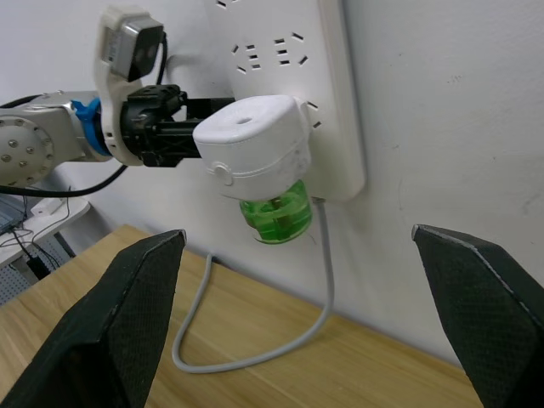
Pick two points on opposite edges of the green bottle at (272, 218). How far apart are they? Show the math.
Physical size ≈ 4.3 cm
Endpoints: (250, 226), (310, 205)
Size in pixels = √((310 - 250)² + (226 - 205)²) = 64 px
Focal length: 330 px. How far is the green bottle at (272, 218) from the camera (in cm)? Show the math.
Distance = focal length · physical size / size in pixels = 330 · 4.3 / 64 = 22.2 cm
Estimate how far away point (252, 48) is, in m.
0.210
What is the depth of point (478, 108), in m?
0.183
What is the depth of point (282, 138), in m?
0.177
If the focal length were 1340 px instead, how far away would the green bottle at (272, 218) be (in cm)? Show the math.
Distance = focal length · physical size / size in pixels = 1340 · 4.3 / 64 = 90.0 cm
